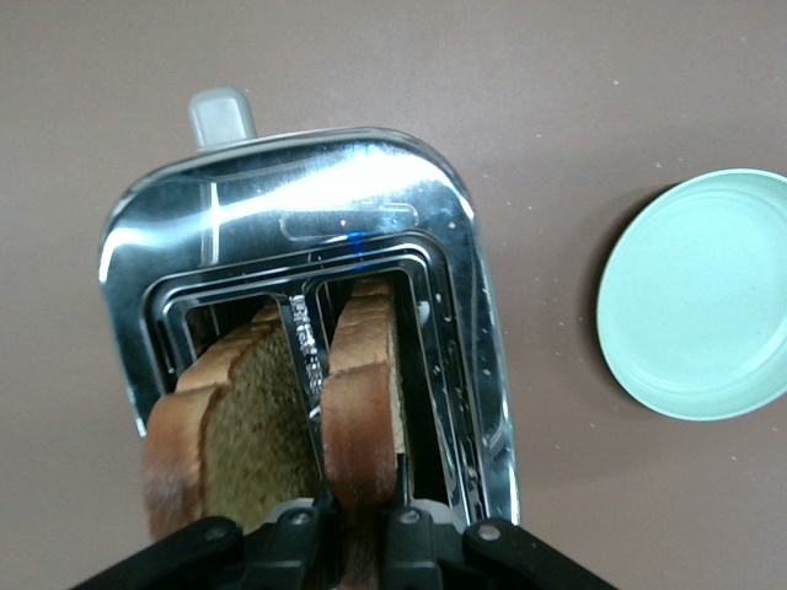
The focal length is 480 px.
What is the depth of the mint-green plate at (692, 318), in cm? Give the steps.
Actual span: about 19.3 cm
Edges: (692, 180), (692, 419)
Span in the image = 419 - 180 = 239 px
Depth = focal length * actual span / span in the image = 480 * 19.3 / 239 = 38.8 cm
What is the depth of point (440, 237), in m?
0.182
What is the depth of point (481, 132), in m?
0.352
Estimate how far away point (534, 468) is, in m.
0.413
